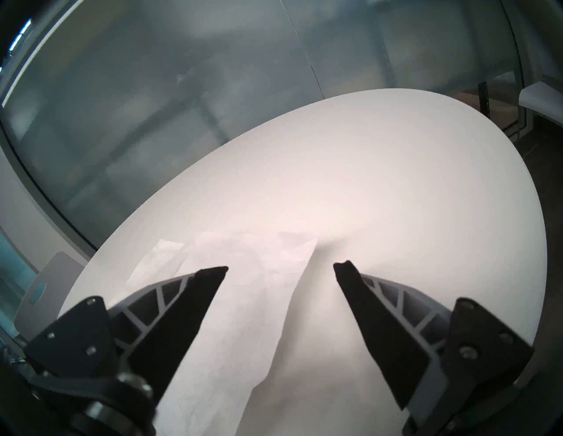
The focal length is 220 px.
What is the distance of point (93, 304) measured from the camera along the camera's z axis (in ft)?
0.216

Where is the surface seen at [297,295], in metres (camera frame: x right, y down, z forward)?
(0.014, 0.062, 0.157)

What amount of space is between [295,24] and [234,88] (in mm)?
317

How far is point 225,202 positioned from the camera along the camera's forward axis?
1.170 feet

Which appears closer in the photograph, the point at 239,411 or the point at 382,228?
the point at 239,411

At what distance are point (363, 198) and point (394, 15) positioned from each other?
96.3 centimetres

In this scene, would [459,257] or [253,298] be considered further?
[253,298]

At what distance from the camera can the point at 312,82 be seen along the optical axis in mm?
786

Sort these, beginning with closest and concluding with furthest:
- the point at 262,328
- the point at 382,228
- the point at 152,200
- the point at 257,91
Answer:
the point at 262,328
the point at 382,228
the point at 152,200
the point at 257,91

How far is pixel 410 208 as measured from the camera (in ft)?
0.548

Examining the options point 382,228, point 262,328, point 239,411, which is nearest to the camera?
point 239,411

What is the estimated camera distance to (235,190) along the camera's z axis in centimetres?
37.6

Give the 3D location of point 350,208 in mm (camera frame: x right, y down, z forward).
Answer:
(68, -4, 202)

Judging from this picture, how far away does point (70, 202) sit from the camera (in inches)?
34.98

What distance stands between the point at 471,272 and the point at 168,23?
1000 mm

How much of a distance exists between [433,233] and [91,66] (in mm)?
1126

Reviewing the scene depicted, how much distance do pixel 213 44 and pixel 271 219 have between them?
771mm

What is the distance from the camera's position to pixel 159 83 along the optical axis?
0.724 m

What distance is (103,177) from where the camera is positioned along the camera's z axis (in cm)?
87.3

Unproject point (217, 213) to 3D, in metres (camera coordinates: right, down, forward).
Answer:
(-0.097, 0.001, 0.339)

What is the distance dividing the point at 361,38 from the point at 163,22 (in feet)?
2.391

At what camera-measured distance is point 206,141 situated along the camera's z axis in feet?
2.851

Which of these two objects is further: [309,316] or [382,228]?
[382,228]
